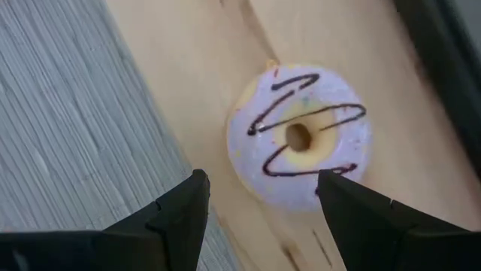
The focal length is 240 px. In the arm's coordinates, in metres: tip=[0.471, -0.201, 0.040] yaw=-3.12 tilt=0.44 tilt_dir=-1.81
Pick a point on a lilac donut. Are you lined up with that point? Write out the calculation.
Lilac donut: pixel (300, 135)
Spot straight below the gripper: (258, 175)
Gap right in the image: about 0.029 m
Gap up in the image: about 0.022 m
Image right, in the arm's axes = (cos(yaw), sin(yaw)) = (cos(-3.12), sin(-3.12)) = (-1.000, -0.022)
Image up, in the arm's axes = (-sin(yaw), cos(yaw)) = (0.022, -1.000)
Move = gap right * image right + gap up * image up = 0.029 * (-1.000, -0.022) + 0.022 * (0.022, -1.000) = (-0.029, -0.023) m
Goal = tip + move = (0.471, -0.201) + (-0.029, -0.023) = (0.442, -0.224) m
Distance to move = sqrt((-0.029)^2 + (-0.023)^2) = 0.037 m
Lined up (within 0.02 m)? 0.037 >= 0.02, so no
